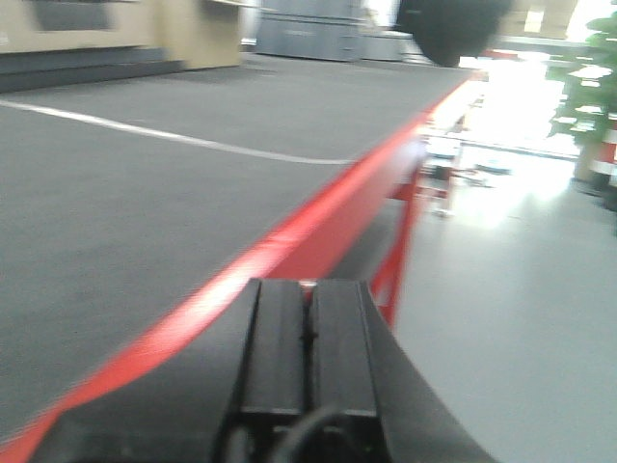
Locate the dark grey mat with one point. Write "n/a" for anything that's not in the picture. <146, 213>
Pixel <137, 129> — depth, in cm? Use a full sentence. Pixel <137, 129> sits 80.4 centimeters from the camera.
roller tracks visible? nope
